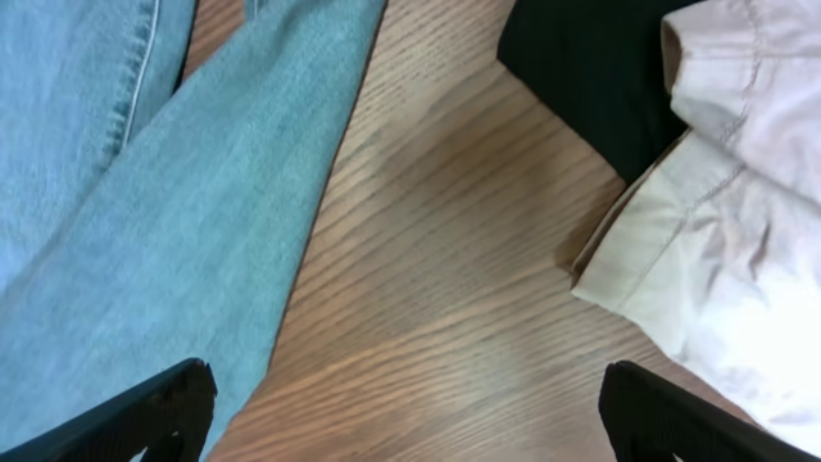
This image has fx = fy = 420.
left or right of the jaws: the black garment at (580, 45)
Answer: Right
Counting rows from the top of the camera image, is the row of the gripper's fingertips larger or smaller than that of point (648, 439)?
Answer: Smaller
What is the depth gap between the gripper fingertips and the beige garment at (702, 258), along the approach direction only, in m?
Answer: Approx. 0.122 metres
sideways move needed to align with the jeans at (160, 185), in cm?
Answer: Left by 15.4 centimetres
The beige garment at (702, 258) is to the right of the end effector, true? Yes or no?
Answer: Yes
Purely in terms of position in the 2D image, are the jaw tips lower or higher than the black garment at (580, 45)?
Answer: Lower
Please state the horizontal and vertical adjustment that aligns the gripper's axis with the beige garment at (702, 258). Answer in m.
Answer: Right by 0.156 metres and down by 0.034 metres
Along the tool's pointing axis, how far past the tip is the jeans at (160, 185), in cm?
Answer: Approx. 17.2 centimetres
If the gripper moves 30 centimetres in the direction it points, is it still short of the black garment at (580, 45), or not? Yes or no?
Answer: No
